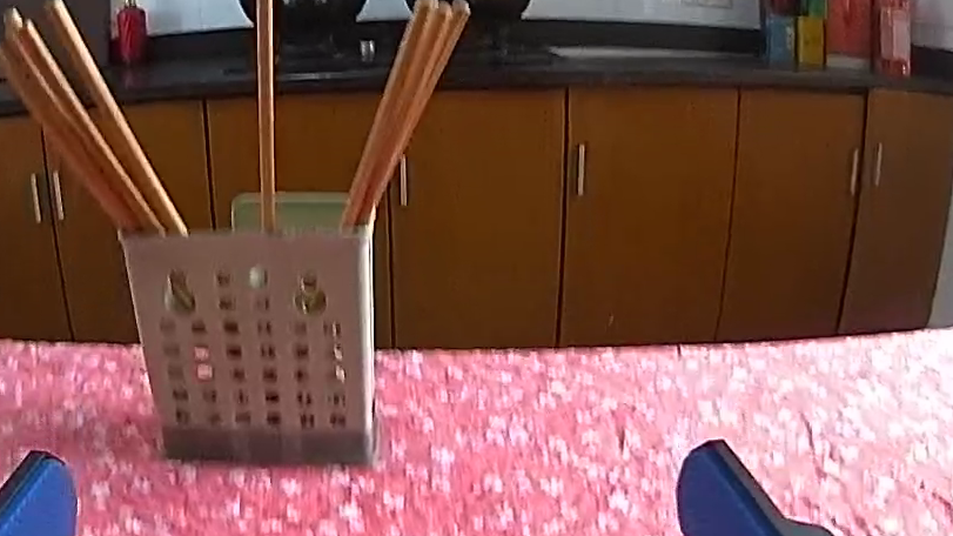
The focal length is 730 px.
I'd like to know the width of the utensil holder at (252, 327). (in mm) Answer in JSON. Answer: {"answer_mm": 131}
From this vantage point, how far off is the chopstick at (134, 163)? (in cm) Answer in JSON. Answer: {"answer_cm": 35.7}
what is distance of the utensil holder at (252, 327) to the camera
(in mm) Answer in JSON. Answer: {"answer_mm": 387}
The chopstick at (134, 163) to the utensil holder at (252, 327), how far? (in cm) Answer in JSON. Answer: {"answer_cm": 10.7}
